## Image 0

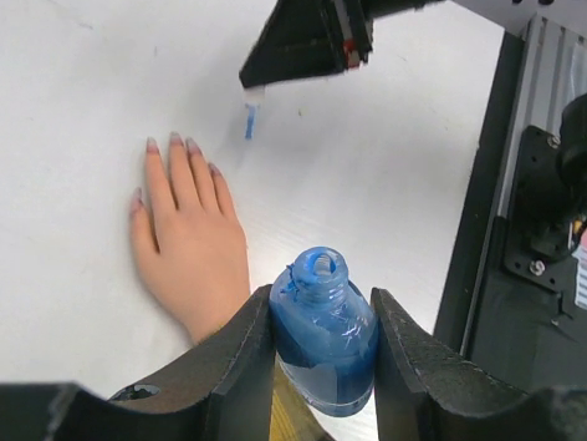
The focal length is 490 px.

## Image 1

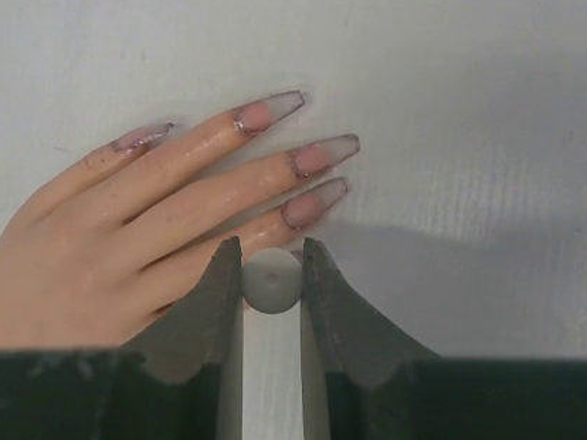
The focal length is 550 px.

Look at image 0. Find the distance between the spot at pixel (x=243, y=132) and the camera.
I'd say 47.5 cm.

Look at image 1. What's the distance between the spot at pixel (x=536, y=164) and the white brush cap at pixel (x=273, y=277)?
About 8.8 cm.

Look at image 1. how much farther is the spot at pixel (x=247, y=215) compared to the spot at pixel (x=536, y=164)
My estimate is 3.4 cm.

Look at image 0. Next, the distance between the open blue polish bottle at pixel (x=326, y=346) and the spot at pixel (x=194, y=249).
I'd say 27.6 cm.

